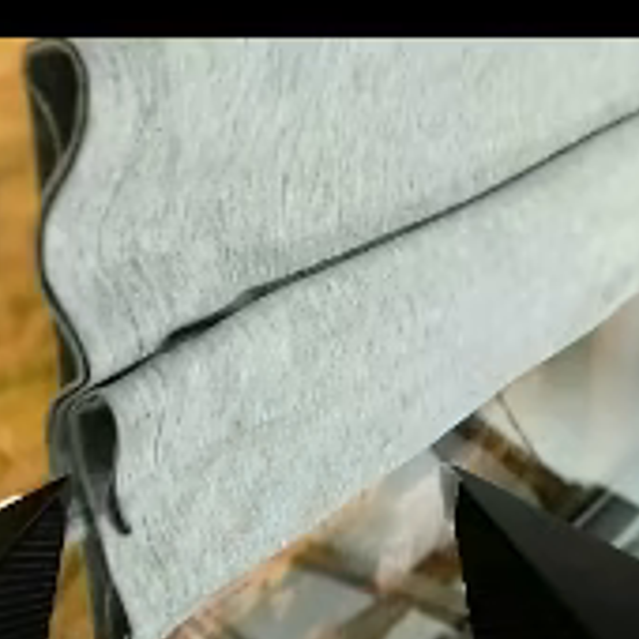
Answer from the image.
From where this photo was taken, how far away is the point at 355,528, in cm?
I'd say 37.0 centimeters.
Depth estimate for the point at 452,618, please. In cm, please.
About 49.0 centimeters from the camera.
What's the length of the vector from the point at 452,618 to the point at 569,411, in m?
Looks like 0.129 meters.
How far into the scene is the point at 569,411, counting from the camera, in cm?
49.9 centimeters from the camera.
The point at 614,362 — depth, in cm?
Looks like 52.0 centimeters.
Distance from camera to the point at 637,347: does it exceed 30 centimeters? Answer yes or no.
Yes.
